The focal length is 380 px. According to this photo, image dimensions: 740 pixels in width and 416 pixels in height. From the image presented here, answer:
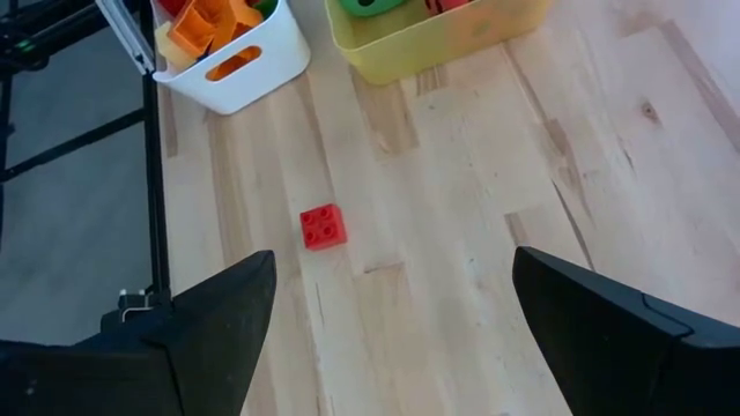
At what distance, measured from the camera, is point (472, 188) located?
309 mm

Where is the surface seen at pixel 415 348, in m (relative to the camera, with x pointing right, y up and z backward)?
(0.037, -0.109, -0.290)

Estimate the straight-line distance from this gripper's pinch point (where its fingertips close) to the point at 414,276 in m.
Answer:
0.201

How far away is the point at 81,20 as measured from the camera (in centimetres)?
50.9

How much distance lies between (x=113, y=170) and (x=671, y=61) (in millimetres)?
1884

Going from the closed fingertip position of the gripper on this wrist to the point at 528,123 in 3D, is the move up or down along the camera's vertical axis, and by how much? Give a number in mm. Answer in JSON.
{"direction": "up", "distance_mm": 87}

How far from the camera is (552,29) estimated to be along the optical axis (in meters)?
0.325

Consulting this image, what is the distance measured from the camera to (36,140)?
183.3 centimetres

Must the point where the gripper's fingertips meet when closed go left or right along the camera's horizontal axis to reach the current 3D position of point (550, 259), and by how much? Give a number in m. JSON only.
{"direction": "right", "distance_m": 0.036}

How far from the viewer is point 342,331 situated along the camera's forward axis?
1.017ft

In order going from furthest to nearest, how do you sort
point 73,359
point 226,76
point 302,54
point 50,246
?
point 50,246 > point 302,54 > point 226,76 > point 73,359

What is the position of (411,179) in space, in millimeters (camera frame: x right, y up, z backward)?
(37, 23, -326)

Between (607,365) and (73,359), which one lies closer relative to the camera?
(73,359)

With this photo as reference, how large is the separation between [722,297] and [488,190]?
0.164 meters

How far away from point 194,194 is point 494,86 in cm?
31.0

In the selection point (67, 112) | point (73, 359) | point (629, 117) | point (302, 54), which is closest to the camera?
point (73, 359)

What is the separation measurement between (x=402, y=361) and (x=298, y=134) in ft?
0.747

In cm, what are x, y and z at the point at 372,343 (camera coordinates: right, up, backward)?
(0.4, -10.9, -30.1)

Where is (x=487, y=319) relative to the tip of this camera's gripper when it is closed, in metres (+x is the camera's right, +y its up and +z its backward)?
(0.079, -0.066, -0.172)

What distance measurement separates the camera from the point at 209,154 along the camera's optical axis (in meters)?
0.399

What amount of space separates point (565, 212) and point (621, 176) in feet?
0.157

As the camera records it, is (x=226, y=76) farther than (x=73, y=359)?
Yes

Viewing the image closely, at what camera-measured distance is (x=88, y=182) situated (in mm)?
1649

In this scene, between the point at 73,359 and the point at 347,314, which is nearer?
the point at 73,359

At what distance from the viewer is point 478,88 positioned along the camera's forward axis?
330 millimetres

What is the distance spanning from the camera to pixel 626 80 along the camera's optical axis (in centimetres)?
29.6

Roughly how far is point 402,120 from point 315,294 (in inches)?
6.79
